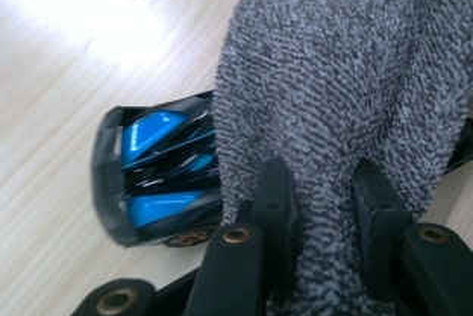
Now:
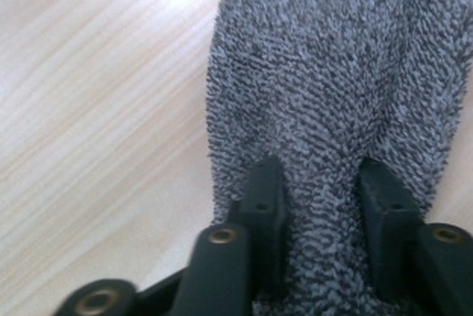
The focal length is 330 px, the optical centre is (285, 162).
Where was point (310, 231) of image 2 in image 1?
moved
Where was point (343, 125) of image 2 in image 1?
moved
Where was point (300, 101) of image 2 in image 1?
moved
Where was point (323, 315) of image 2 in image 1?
moved
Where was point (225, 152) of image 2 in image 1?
moved
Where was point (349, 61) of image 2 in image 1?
moved
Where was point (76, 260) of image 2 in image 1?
out of view
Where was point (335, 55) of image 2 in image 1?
moved
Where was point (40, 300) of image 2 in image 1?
out of view
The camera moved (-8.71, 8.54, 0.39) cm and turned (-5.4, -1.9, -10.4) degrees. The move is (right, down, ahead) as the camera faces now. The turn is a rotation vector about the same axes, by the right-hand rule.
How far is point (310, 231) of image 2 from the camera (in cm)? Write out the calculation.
In image 1: it moved, so can't triangulate
Depth by eye ≈ 8.2 cm
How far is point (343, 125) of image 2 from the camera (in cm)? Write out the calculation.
In image 1: it moved, so can't triangulate
Depth by eye ≈ 8.8 cm
